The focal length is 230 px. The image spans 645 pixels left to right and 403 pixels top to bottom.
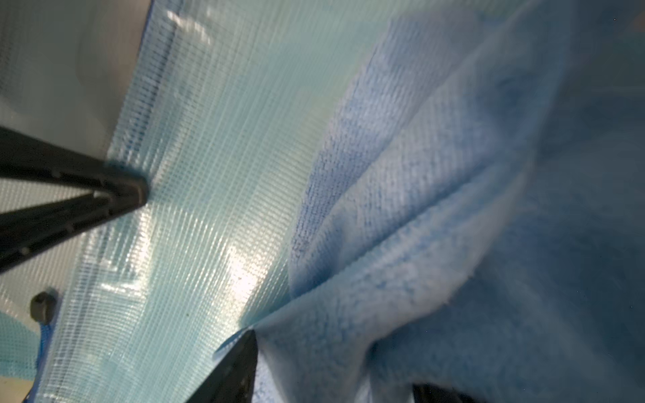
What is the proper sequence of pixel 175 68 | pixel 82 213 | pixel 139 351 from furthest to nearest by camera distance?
pixel 139 351
pixel 175 68
pixel 82 213

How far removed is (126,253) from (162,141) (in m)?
0.06

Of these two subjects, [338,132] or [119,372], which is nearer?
[338,132]

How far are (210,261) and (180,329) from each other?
0.04m

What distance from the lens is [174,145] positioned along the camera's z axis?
118 millimetres

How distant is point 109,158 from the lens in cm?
12.2

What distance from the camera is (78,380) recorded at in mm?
145

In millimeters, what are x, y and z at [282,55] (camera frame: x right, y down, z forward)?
(-20, -66, 106)

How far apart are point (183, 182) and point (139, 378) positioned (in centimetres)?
12.1

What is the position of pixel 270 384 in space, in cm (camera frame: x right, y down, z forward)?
(-2.6, 7.8, 10.6)

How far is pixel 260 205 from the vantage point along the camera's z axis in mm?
115

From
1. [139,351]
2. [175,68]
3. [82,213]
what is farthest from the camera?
[139,351]

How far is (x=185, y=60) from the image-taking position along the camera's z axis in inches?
4.40

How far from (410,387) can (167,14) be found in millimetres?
184

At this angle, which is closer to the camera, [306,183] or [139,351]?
[306,183]

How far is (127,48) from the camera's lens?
11.5cm

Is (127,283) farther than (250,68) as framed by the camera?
Yes

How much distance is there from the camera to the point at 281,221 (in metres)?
0.11

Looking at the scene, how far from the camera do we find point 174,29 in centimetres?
11.1

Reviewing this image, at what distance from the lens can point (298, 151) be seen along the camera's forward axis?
10.9 centimetres

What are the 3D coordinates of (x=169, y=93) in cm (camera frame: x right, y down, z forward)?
(-7.9, -5.4, 11.5)

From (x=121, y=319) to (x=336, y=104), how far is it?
0.553ft

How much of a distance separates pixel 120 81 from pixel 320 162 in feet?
0.37
